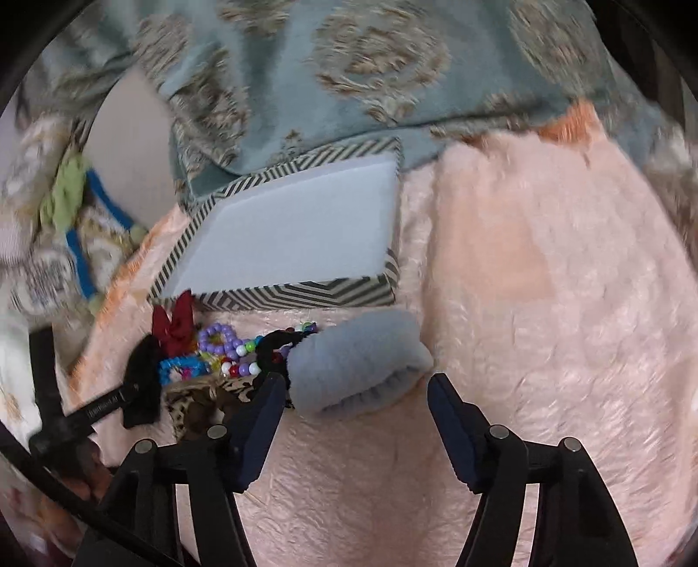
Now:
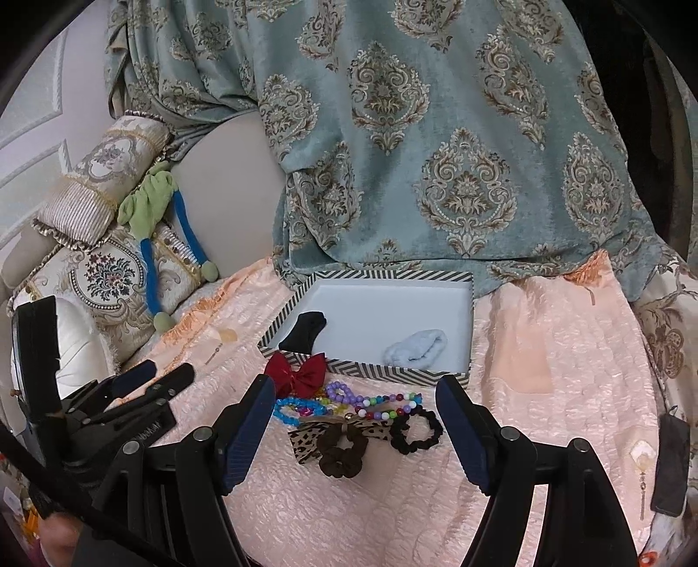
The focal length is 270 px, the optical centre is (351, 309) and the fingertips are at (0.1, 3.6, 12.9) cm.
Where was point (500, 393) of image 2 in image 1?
[455, 306]
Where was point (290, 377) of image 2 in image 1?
[164, 330]
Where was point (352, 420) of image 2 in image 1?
[221, 381]
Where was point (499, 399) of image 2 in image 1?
[453, 317]
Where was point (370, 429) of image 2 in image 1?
[245, 391]
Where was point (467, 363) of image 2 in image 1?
[394, 258]
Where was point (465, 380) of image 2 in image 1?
[392, 285]
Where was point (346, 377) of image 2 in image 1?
[231, 313]
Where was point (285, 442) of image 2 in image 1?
[168, 418]
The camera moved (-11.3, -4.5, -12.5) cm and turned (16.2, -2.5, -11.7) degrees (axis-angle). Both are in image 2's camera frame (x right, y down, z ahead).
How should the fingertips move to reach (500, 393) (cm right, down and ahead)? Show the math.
In image 1: (455, 306)
Lens distortion: too large to triangulate
Estimated depth ≈ 27.5 cm
Right of the camera ≈ 17.8 cm
Down from the camera ≈ 10.0 cm
From the fingertips = (right, down, depth) - fingertips = (17.8, 10.0, 27.5) - (0.1, 3.6, 12.9) = (17.7, 6.4, 14.6) cm
Is that point where the fingertips would close? no
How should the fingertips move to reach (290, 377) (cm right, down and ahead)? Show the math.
In image 1: (164, 330)
Lens distortion: too large to triangulate
Estimated depth ≈ 36.5 cm
Right of the camera ≈ -8.6 cm
Down from the camera ≈ 9.5 cm
From the fingertips = (right, down, depth) - fingertips = (-8.6, 9.5, 36.5) - (0.1, 3.6, 12.9) = (-8.7, 5.9, 23.6) cm
Is that point where the fingertips would close? no
